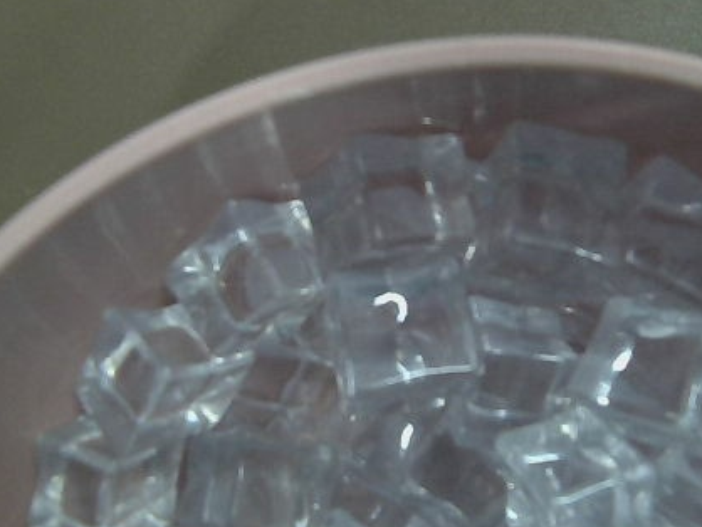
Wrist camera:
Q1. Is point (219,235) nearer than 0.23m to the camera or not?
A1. Yes

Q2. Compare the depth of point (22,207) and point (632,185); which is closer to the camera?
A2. Point (632,185)

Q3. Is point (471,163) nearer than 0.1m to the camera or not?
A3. No

